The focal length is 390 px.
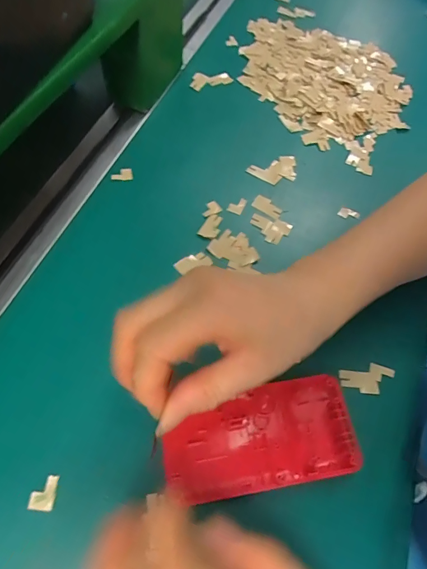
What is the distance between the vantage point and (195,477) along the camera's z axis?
237mm

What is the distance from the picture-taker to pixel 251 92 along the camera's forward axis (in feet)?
1.416

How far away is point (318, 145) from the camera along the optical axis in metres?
0.399

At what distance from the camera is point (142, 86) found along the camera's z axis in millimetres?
374

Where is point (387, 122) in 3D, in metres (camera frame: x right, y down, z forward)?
(0.191, -0.177, 0.426)

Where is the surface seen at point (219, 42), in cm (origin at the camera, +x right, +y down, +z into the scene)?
(0.8, -29.0, 46.6)

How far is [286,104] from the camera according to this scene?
42.1 cm

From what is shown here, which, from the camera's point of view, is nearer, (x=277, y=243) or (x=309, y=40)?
(x=277, y=243)

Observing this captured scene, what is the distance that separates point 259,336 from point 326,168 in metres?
0.259

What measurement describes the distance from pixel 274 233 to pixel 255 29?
32.4 centimetres

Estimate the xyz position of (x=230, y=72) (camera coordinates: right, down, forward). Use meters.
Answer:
(0.019, -0.243, 0.445)

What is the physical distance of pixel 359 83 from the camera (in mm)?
453

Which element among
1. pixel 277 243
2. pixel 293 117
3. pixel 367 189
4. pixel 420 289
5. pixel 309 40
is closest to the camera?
pixel 420 289

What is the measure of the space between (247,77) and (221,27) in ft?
0.286

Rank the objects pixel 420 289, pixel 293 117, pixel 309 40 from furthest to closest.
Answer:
pixel 309 40 > pixel 293 117 > pixel 420 289

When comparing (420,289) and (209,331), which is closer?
(209,331)

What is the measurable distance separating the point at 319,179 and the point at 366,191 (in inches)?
1.85

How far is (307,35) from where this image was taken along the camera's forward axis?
1.611 ft

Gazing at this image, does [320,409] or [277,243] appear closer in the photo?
[320,409]

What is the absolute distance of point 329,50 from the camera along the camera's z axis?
478 millimetres

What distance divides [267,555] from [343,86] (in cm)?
45.8

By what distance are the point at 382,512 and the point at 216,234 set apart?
9.73 inches

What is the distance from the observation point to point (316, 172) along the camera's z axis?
0.381 m
